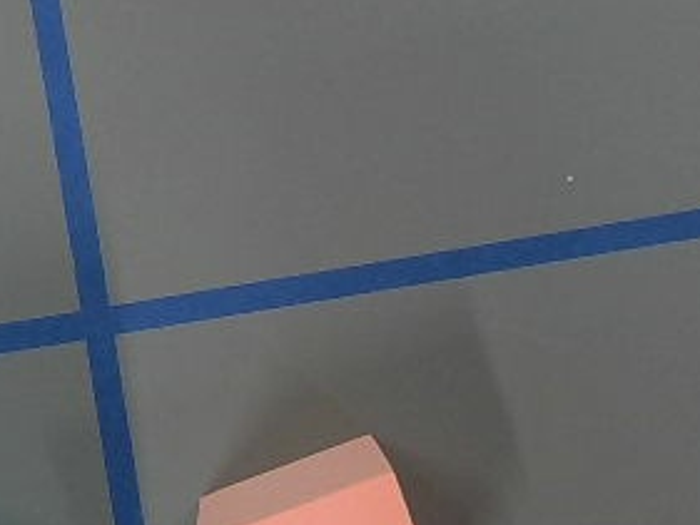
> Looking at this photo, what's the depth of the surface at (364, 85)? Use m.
0.398
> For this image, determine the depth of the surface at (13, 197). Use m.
0.386
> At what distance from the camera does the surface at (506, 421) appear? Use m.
0.409
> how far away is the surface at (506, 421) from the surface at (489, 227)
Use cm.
6.7
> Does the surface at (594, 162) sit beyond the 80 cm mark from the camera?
no
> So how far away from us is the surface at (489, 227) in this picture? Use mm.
405
